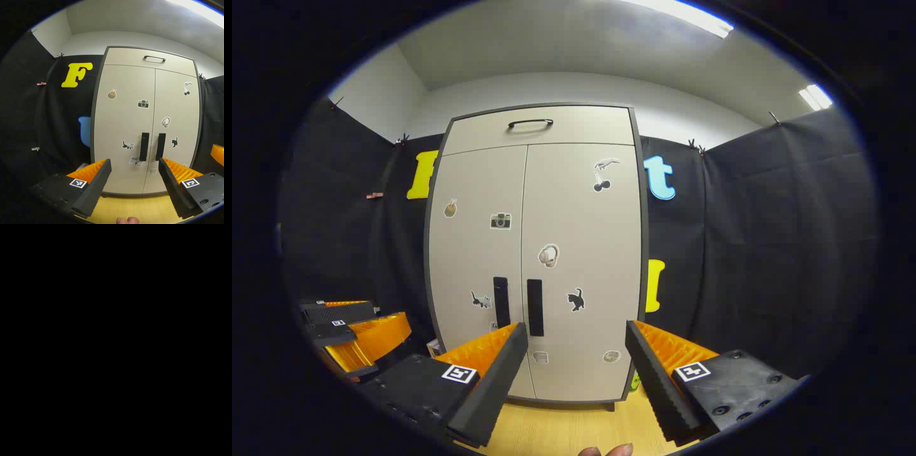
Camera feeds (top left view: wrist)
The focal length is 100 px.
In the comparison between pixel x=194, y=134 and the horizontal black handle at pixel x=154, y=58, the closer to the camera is pixel x=194, y=134.
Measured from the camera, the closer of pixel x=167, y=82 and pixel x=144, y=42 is pixel x=167, y=82.
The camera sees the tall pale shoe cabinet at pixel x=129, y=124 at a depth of 41.4 cm.
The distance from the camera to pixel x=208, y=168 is 34.4 cm.
